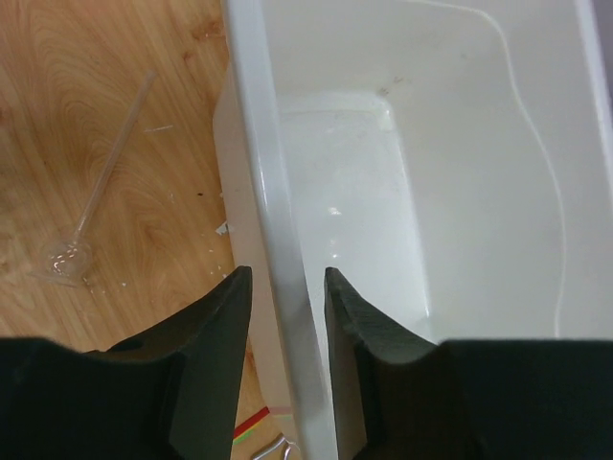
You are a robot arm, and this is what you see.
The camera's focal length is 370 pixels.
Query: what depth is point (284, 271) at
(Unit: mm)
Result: Looks like 137 mm.
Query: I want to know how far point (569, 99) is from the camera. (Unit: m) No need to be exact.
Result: I'd say 0.24 m.
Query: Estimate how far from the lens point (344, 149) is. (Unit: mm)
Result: It's 368 mm away.
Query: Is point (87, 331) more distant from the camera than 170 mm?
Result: Yes.
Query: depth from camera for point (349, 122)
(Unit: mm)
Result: I'd estimate 371 mm.
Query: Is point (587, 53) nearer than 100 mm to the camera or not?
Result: No.
